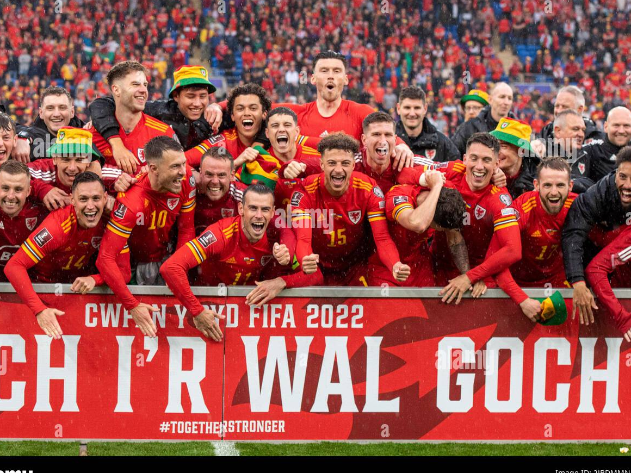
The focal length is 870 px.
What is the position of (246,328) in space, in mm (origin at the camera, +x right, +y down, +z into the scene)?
(-457, 609, 5762)

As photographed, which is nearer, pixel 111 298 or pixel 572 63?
pixel 111 298

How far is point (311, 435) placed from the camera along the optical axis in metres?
5.81

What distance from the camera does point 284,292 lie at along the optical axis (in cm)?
574

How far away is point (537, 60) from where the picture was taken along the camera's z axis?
77.9 feet

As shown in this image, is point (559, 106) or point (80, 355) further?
point (559, 106)

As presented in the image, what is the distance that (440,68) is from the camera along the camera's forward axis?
77.6ft

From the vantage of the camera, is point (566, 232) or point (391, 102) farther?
point (391, 102)

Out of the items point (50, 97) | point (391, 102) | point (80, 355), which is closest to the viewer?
point (80, 355)

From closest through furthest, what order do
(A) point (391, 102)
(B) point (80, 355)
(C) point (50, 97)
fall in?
(B) point (80, 355) < (C) point (50, 97) < (A) point (391, 102)

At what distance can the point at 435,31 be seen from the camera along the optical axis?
24.8 meters

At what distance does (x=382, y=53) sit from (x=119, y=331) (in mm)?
19634

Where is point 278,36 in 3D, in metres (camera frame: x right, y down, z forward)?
(-1.04, -5.66, 24.59)

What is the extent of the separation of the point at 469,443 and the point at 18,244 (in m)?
3.44

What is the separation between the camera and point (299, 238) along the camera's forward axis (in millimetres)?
5882

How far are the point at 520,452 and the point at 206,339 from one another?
2186 mm

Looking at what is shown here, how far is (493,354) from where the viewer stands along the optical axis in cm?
588

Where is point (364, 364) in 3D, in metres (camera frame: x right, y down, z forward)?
(0.33, 0.86, 5.83)

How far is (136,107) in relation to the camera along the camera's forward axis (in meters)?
6.71

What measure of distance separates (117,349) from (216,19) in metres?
20.6

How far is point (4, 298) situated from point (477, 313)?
10.3 feet

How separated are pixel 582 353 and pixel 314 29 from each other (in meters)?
20.3

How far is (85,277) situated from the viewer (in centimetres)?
580
